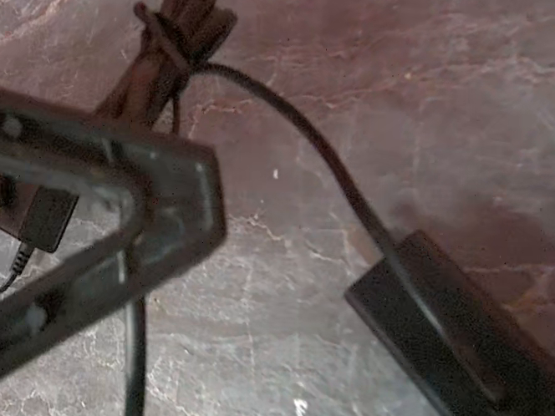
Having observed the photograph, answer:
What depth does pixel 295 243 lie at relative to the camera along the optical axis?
0.210 meters

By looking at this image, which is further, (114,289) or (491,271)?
(491,271)

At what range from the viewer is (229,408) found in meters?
0.199

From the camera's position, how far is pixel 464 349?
0.479ft

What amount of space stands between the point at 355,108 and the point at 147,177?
5.67 inches

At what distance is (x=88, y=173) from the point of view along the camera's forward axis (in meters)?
0.078

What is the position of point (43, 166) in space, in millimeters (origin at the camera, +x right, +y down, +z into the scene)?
(-33, -6, 75)

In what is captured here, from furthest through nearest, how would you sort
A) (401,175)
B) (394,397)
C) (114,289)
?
(401,175) → (394,397) → (114,289)

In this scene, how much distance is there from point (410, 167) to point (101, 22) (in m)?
0.193

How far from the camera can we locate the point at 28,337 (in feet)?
0.239

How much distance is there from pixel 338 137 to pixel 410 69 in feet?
0.102

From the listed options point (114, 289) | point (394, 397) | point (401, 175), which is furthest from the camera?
point (401, 175)

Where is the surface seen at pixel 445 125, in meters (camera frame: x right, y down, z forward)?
(0.050, -0.025, 0.202)

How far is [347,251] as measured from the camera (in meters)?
0.201

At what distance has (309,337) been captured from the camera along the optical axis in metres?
0.196

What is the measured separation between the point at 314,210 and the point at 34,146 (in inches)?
5.55

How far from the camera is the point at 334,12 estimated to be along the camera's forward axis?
23.6cm

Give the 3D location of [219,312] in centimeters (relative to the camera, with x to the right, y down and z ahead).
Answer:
(-2.3, 3.6, 21.3)

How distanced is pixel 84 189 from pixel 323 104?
0.508 ft

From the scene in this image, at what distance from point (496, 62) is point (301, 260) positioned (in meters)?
0.083

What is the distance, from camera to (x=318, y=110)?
22.4 cm

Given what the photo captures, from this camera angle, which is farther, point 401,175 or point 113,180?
point 401,175
